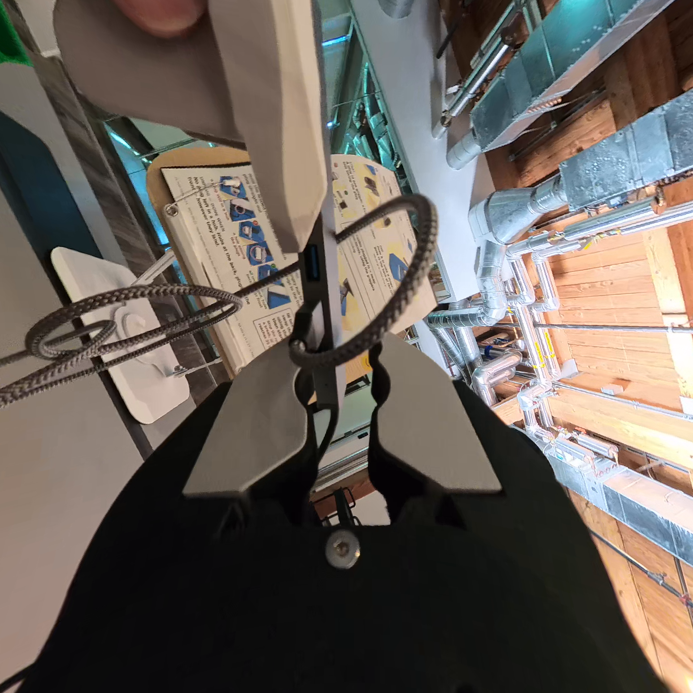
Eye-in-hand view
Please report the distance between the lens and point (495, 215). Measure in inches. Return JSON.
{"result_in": 97.5}
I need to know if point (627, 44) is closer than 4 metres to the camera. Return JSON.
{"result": true}
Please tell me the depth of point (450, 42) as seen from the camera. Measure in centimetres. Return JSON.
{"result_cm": 263.3}
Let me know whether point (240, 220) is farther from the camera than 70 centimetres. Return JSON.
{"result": false}
